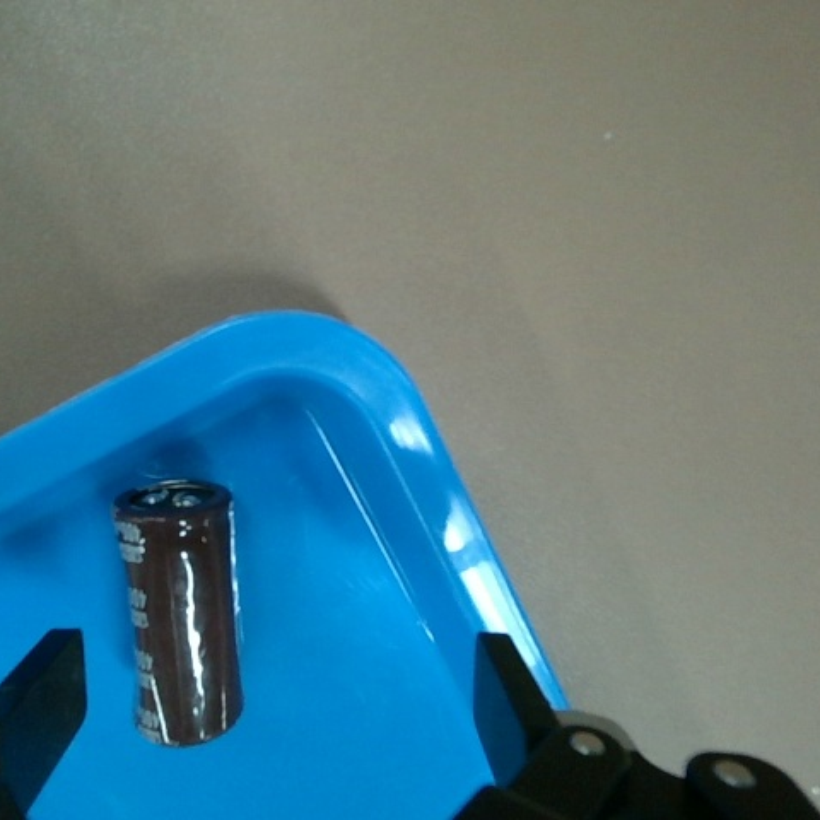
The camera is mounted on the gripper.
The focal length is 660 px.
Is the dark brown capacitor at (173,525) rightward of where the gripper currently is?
no
